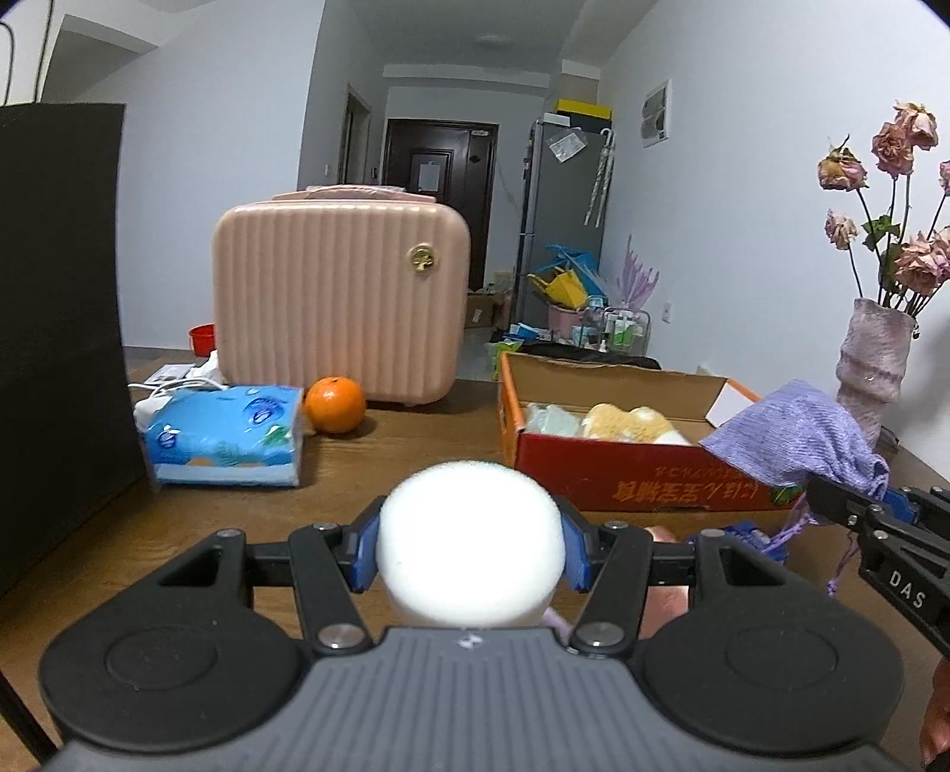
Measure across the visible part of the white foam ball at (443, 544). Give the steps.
Real size ≈ 5.0 cm
Opposite edges: (376, 544), (564, 544)
Size in the image = 564 - 376 = 188 px
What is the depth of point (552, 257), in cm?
285.8
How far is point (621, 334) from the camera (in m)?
1.949
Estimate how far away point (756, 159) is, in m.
1.080
